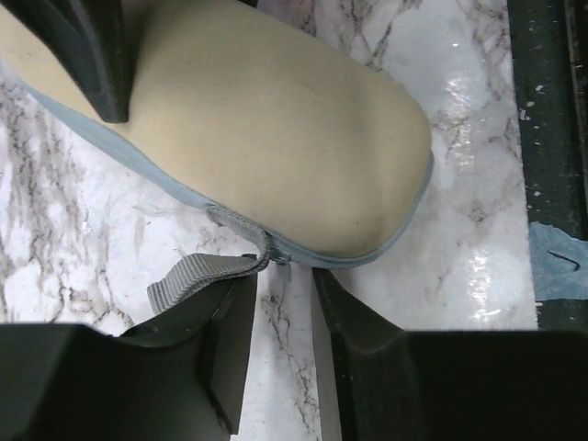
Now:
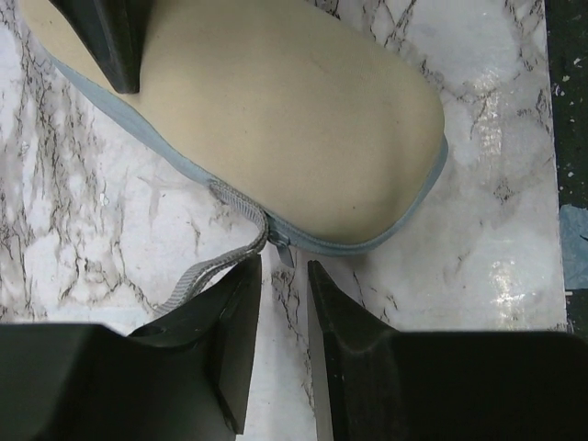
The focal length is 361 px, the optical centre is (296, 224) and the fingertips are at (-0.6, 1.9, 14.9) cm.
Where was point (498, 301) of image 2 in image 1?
[476, 317]
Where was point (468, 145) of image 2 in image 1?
[443, 171]
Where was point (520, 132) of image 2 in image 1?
[491, 158]
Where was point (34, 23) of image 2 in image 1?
[10, 53]
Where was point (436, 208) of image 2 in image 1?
[416, 230]
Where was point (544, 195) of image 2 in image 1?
[514, 216]
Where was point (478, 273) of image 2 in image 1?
[457, 291]
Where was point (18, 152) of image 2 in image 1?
out of view
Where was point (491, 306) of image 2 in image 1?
[469, 321]
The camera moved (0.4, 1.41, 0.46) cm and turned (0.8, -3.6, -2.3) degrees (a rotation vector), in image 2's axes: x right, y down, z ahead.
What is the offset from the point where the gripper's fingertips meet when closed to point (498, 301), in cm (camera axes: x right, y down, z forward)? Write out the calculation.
Match in image 1: (476, 317)
Lens distortion: small
Corrected for the turn = (476, 317) rotated by (-0.8, 3.6, 2.3) degrees = (502, 334)
Parallax in y = 334 − 301 = 33 px
Pixels from centre = 334 − 224 = 110 px
Depth = (focal length × move down − pixels from centre × move ahead) / parallax = (361 × 1.41 − 110 × 0.46) / 33 = (509.01 − 50.6) / 33 = 458.41 / 33 = 13.9 cm
Right of the camera = (x − centre x) × depth / focal length = (498 − 296) × 13.9 / 361 = 7.8 cm
Down from the camera = (y − centre y) × depth / focal length = (301 − 224) × 13.9 / 361 = 3.0 cm
From the fingertips = (right, down, depth) − fingertips = (7.8, 3.0, 13.9) − (-0.6, 1.9, 14.9) = (8.4, 1.1, -1.0) cm
Would the fingertips close on that exact spot? no
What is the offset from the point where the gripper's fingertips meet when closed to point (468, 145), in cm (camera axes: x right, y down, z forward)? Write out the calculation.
Match in image 1: (443, 171)
Lens distortion: small
Corrected for the turn = (443, 171) rotated by (-0.8, 3.6, 2.3) degrees = (472, 181)
Parallax in y = 181 − 145 = 36 px
Pixels from centre = 181 − 224 = -43 px
Depth = (focal length × move down − pixels from centre × move ahead) / parallax = (361 × 1.41 − (-43) × 0.46) / 36 = (509.01 − (-19.78)) / 36 = 528.79 / 36 = 14.7 cm
Right of the camera = (x − centre x) × depth / focal length = (468 − 296) × 14.7 / 361 = 7.0 cm
Down from the camera = (y − centre y) × depth / focal length = (145 − 224) × 14.7 / 361 = -3.2 cm
From the fingertips = (right, down, depth) − fingertips = (7.0, -3.2, 14.7) − (-0.6, 1.9, 14.9) = (7.6, -5.1, -0.2) cm
Would the fingertips close on that exact spot? no
